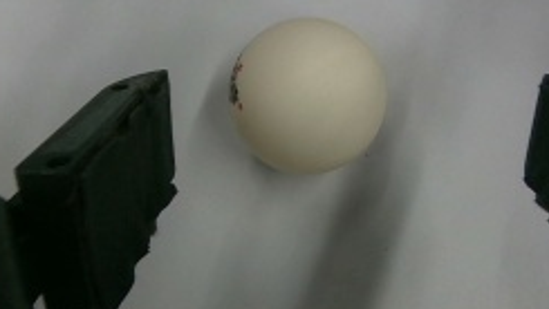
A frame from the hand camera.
Where in the image do you see a cream-white ball, and how far from the camera (in m)?

(310, 95), 0.108 meters

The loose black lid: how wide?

No loose black lid in view, so I can't say.

